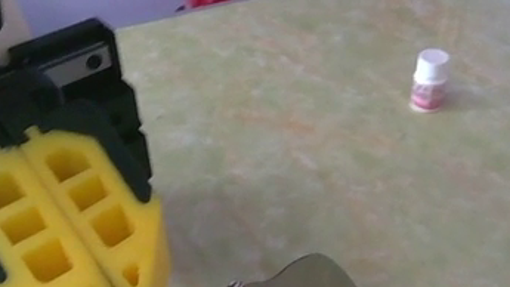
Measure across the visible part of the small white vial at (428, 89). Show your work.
Real size ~ 5.5 cm
Edge pixels: (425, 111), (434, 49)
Size in the image = sqrt((434 - 425)**2 + (111 - 49)**2) = 63 px
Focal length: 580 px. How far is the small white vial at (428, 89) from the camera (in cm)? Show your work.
Distance = focal length * real size / size in the image = 580 * 5.5 / 63 = 50.6 cm
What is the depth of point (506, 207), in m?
0.43
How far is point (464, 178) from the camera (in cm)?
45.3
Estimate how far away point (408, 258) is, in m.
0.39
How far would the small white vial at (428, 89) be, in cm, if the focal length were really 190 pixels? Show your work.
Distance = focal length * real size / size in the image = 190 * 5.5 / 63 = 16.6 cm
